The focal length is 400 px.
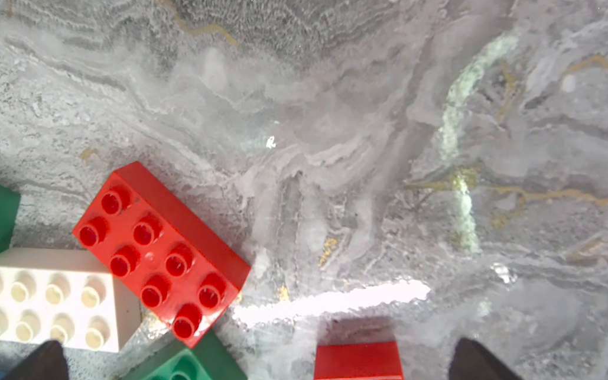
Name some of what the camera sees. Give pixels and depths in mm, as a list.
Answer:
- white brick (56,297): 155 mm

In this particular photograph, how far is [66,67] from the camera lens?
154 millimetres

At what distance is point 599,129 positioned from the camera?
14.4cm

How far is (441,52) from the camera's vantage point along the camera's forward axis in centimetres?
14.2

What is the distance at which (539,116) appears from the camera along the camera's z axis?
5.70 inches

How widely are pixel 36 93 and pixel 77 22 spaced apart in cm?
3.5

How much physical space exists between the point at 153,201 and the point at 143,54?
56mm

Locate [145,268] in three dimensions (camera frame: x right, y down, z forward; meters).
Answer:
(-0.061, 0.028, 0.151)

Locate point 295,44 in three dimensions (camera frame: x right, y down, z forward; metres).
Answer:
(-0.004, -0.051, 0.145)

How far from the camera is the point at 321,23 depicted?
142 millimetres

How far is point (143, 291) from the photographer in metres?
0.15

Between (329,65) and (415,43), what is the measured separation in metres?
0.03

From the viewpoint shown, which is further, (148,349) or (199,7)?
(148,349)

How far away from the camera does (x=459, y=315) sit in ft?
0.54

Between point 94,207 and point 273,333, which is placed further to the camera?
point 273,333

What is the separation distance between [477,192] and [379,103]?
4.6cm

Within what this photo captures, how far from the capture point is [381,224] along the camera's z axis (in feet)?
0.52
